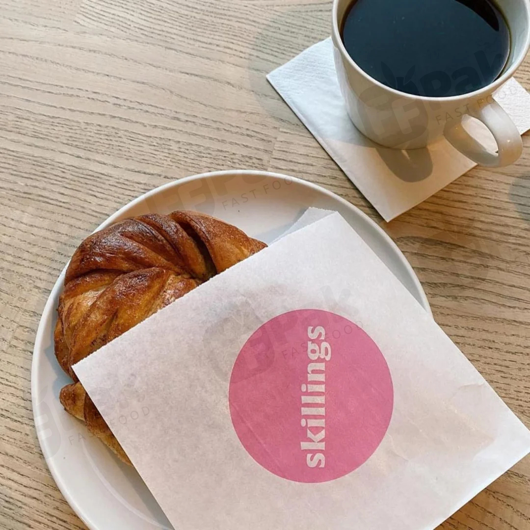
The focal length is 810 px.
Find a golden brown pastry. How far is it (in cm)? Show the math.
Pixel: (135, 287)
Opposite edges: (61, 402), (203, 213)
Apparent span = √((203 − 61)² + (402 − 213)²) = 236 px
Actual span ≈ 11.0 cm
Depth = focal length × actual span / apparent span = 810 × 11.0 / 236 = 37.8 cm
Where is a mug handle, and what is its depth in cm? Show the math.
Pixel: (498, 132)
Opposite edges: (444, 128), (522, 144)
Apparent span = √((522 − 444)² + (144 − 128)²) = 80 px
Actual span ≈ 3.7 cm
Depth = focal length × actual span / apparent span = 810 × 3.7 / 80 = 37.5 cm
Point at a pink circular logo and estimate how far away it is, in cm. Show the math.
Pixel: (311, 395)
Opposite edges: (302, 309), (319, 481)
Apparent span = √((319 − 302)² + (481 − 309)²) = 173 px
Actual span ≈ 7.7 cm
Depth = focal length × actual span / apparent span = 810 × 7.7 / 173 = 36.1 cm
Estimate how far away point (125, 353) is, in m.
0.358
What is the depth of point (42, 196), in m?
0.444
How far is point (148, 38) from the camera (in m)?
0.475
